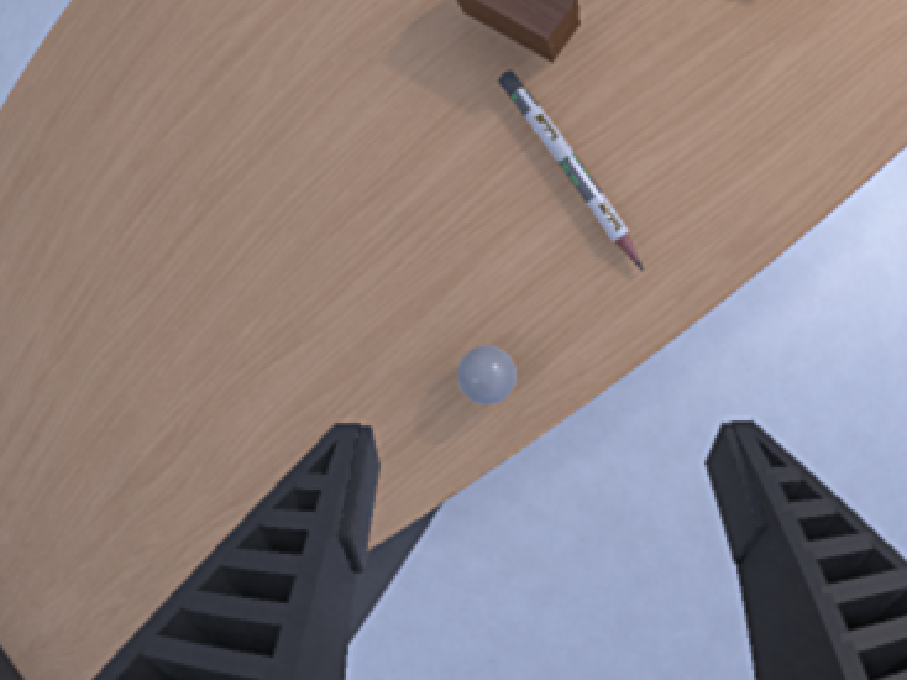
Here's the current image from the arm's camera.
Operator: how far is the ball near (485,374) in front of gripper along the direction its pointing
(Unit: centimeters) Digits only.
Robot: 17.4
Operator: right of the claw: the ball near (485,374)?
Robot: no
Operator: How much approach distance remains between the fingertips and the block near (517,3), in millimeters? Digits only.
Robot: 279
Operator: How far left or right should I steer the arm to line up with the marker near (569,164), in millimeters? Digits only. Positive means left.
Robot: -37
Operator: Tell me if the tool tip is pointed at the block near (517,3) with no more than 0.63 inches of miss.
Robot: no
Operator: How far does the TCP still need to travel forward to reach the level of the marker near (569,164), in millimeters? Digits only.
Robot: 251
